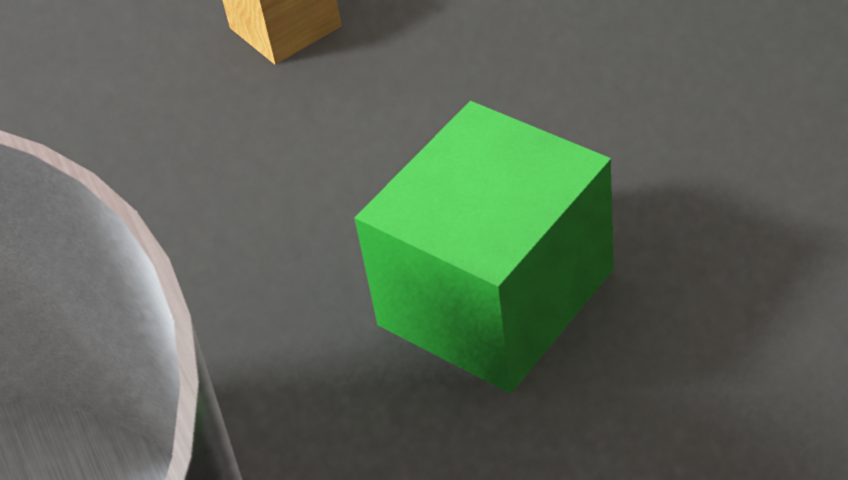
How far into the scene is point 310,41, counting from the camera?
44.9 cm.
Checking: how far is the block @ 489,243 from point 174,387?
7.7 cm.
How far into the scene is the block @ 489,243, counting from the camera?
33.1 cm.
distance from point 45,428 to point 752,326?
17.3 cm.
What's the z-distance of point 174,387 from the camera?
30.9 cm.
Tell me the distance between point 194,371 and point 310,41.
22.1 cm.
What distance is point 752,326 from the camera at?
35.6 cm.
